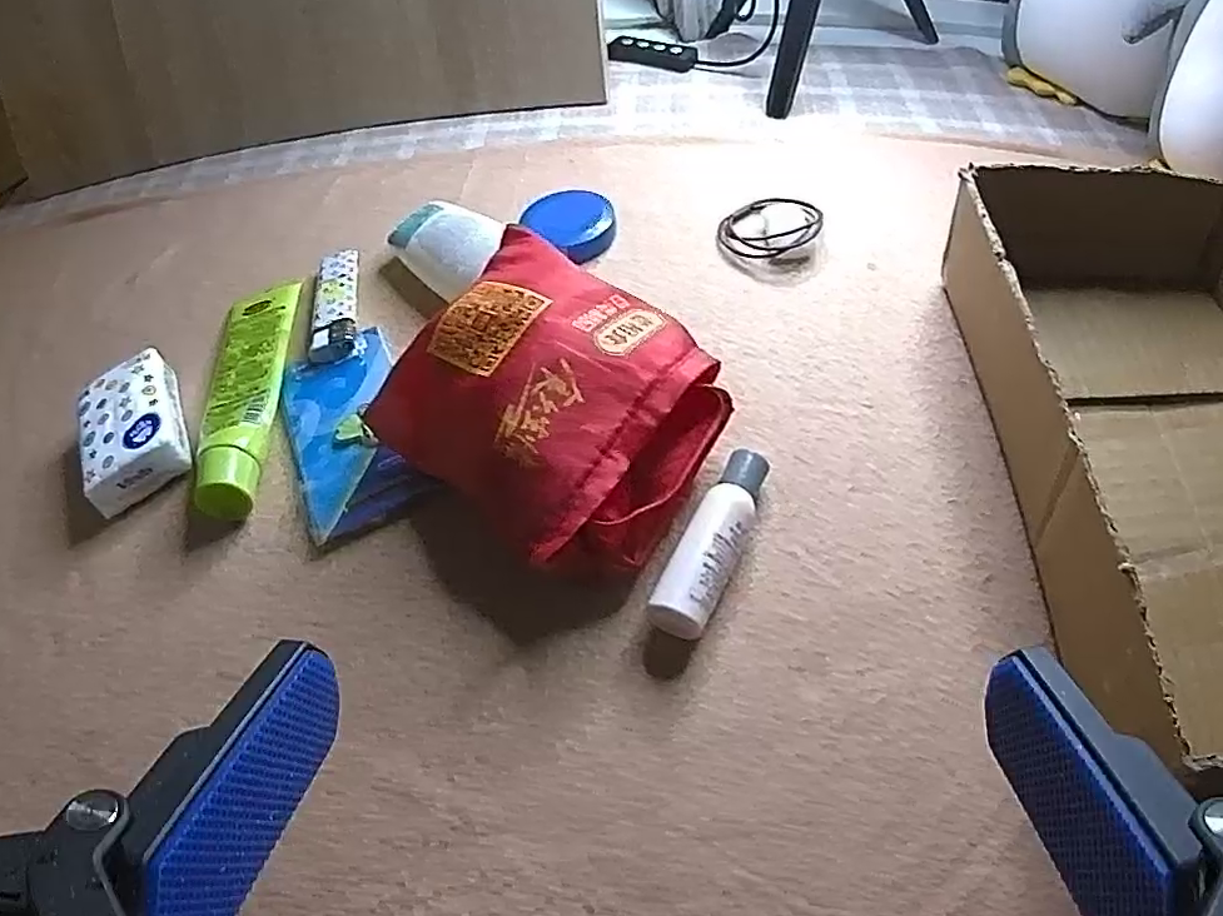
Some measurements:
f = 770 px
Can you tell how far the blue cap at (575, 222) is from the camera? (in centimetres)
38.0 cm.

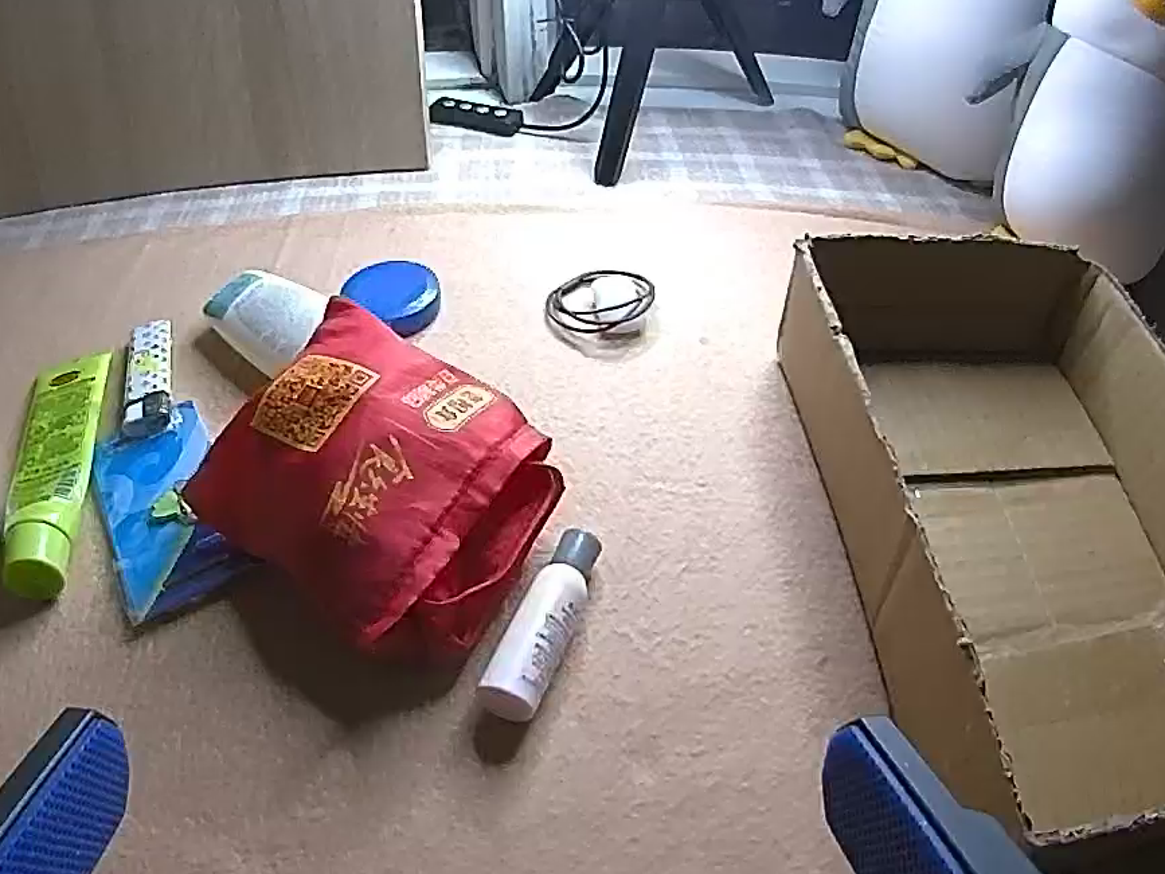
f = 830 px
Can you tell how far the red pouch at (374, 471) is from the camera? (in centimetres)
26.9 cm.

